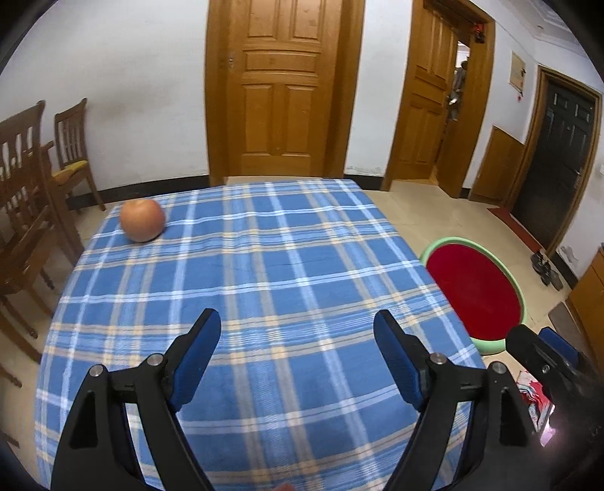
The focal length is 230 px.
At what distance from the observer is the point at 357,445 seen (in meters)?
0.137

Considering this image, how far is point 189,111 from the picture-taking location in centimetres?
117.1

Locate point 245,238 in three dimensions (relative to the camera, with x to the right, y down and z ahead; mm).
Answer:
(-76, -16, 325)

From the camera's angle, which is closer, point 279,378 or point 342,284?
point 279,378

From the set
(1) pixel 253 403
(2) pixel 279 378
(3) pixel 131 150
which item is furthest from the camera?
(3) pixel 131 150

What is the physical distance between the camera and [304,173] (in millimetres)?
1838

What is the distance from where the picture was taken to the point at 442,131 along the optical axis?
1.880 metres

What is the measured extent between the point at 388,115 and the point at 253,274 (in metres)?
1.638

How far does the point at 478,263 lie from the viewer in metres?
0.387

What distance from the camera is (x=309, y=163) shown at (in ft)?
5.847

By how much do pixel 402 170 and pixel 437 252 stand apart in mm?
1945

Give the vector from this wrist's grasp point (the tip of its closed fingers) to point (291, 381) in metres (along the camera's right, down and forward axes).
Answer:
(-0.006, 0.082, 0.053)

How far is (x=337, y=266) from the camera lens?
0.298 meters

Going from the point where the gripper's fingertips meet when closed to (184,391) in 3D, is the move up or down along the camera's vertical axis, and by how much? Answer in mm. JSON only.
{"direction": "down", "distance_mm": 17}

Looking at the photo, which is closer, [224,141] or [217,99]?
[217,99]

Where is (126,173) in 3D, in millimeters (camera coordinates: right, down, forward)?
(-1302, -573, 1321)

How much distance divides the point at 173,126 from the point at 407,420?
1712mm

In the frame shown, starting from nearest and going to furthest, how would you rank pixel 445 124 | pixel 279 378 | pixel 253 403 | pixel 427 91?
pixel 253 403
pixel 279 378
pixel 427 91
pixel 445 124

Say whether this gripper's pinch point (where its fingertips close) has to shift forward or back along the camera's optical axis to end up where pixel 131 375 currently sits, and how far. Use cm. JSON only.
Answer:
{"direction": "back", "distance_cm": 7.2}

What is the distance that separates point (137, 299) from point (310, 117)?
1705mm

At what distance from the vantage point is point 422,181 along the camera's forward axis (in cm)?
212.4

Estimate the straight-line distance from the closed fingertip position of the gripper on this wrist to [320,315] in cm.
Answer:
11.8

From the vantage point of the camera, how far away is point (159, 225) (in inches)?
12.09

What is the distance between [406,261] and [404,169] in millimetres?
2078

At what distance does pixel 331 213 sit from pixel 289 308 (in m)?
0.201

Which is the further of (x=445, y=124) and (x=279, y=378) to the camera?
(x=445, y=124)

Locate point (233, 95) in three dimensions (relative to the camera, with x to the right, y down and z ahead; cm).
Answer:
(-46.8, -110.4, 134.9)
